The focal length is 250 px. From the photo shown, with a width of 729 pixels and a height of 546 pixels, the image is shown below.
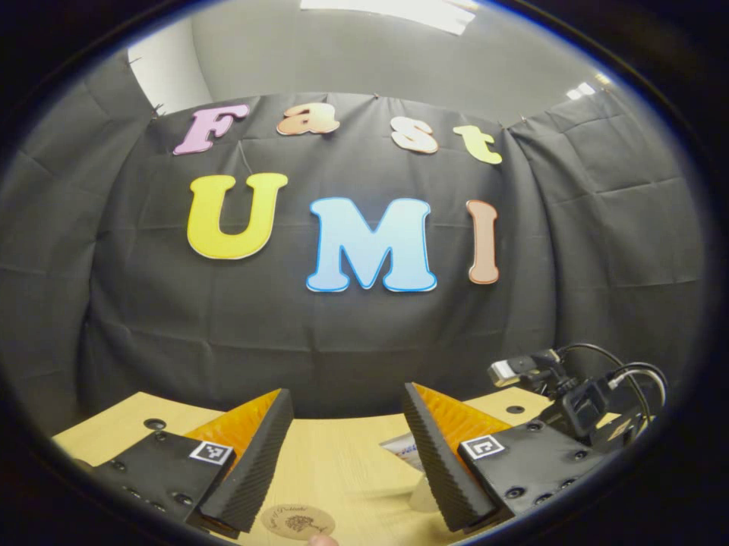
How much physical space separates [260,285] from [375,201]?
0.51 metres

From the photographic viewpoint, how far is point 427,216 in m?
0.85

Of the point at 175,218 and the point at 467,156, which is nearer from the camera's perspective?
the point at 175,218

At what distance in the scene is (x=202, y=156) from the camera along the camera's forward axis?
28.87 inches

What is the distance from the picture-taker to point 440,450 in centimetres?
6.7

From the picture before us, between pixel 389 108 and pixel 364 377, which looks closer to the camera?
pixel 364 377

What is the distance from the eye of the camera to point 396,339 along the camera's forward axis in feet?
2.44

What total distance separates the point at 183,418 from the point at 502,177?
1614 mm

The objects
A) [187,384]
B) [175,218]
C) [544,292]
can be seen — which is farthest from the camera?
[544,292]

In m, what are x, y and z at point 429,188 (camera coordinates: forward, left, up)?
(0.877, -0.259, 0.375)

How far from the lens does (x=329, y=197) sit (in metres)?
0.80

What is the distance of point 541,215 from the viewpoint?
3.094 feet

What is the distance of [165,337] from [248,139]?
0.95 metres

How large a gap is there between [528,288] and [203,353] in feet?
4.14

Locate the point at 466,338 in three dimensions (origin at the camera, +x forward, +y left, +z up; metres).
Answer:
(0.783, -0.368, -0.260)

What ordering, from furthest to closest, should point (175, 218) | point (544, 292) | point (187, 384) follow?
point (544, 292), point (175, 218), point (187, 384)

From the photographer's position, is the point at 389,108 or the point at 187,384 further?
the point at 389,108

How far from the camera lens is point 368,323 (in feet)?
2.43

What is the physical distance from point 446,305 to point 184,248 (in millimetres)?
936

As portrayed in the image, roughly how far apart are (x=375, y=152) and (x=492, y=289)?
29.95 inches

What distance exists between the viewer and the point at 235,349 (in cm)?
64.6

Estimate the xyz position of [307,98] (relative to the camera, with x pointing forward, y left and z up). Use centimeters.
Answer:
(92.5, 26.4, 104.1)

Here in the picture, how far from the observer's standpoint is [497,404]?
564mm
